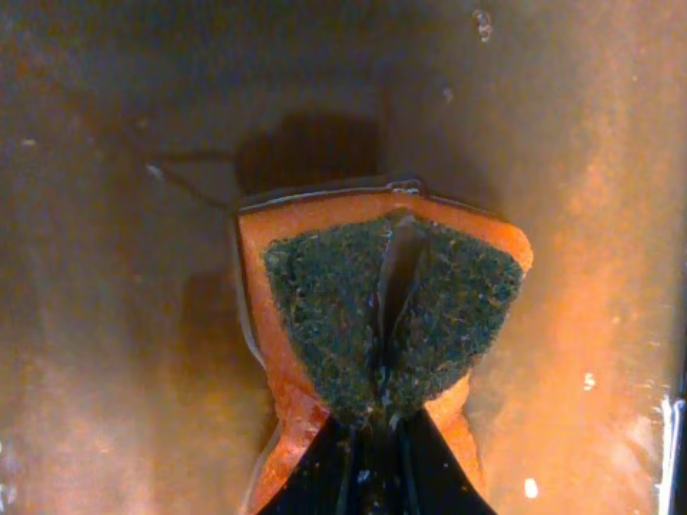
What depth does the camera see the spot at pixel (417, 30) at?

0.098 metres.

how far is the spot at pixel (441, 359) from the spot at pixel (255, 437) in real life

0.054 metres.

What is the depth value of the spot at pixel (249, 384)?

0.109 metres.

